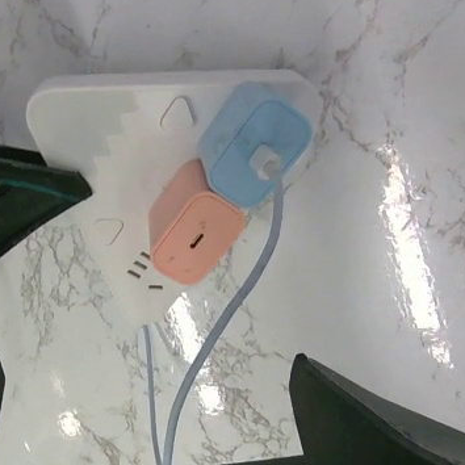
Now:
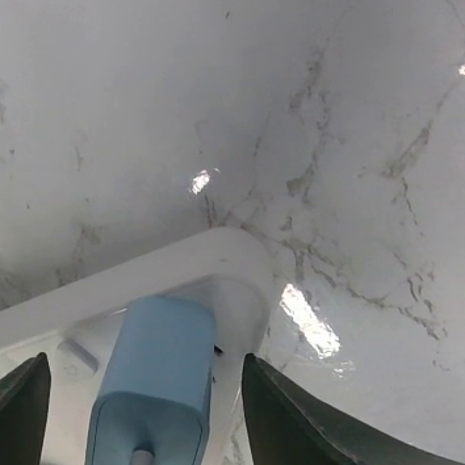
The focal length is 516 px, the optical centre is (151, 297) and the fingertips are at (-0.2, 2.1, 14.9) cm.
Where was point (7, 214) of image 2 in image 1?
[127, 28]
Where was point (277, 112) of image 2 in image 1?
[347, 3]
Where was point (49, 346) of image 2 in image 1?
[169, 95]
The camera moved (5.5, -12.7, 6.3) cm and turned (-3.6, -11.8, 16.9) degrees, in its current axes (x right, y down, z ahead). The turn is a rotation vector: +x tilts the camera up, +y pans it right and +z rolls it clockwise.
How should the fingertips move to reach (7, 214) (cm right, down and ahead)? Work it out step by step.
Match in image 1: (127, 28)
Lens distortion: small
Corrected for the turn = (127, 28) rotated by (3.6, 11.8, -16.9) degrees = (148, -9)
Disparity in y = -9 - 214 = -223 px
Pixels from centre = -9 - 297 = -306 px
Depth = (focal length * move down - pixels from centre * move ahead) / disparity = (516 * (-12.7) - (-306) * 6.3) / (-223) = (-6553.2 - (-1927.8)) / (-223) = -4625.4 / (-223) = 20.7 cm
Right of the camera = (x - centre x) * depth / focal length = (7 - 151) * 20.7 / 516 = -5.8 cm
Down from the camera = (y - centre y) * depth / focal length = (214 - 297) * 20.7 / 516 = -3.3 cm
Offset = (right, down, depth) - fingertips = (-5.8, -3.3, 20.7) - (-0.2, 2.1, 14.9) = (-5.6, -5.4, 5.8) cm
Would the fingertips close on that exact spot? no
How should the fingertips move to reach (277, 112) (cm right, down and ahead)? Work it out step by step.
Match in image 1: (347, 3)
Lens distortion: small
Corrected for the turn = (347, 3) rotated by (3.6, 11.8, -16.9) degrees = (374, -139)
Disparity in y = -139 - 112 = -251 px
Pixels from centre = -139 - 297 = -436 px
Depth = (focal length * move down - pixels from centre * move ahead) / disparity = (516 * (-12.7) - (-436) * 6.3) / (-251) = (-6553.2 - (-2746.8)) / (-251) = -3806.4 / (-251) = 15.2 cm
Right of the camera = (x - centre x) * depth / focal length = (277 - 151) * 15.2 / 516 = 3.7 cm
Down from the camera = (y - centre y) * depth / focal length = (112 - 297) * 15.2 / 516 = -5.4 cm
Offset = (right, down, depth) - fingertips = (3.7, -5.4, 15.2) - (-0.2, 2.1, 14.9) = (3.9, -7.5, 0.3) cm
Would the fingertips close on that exact spot? no
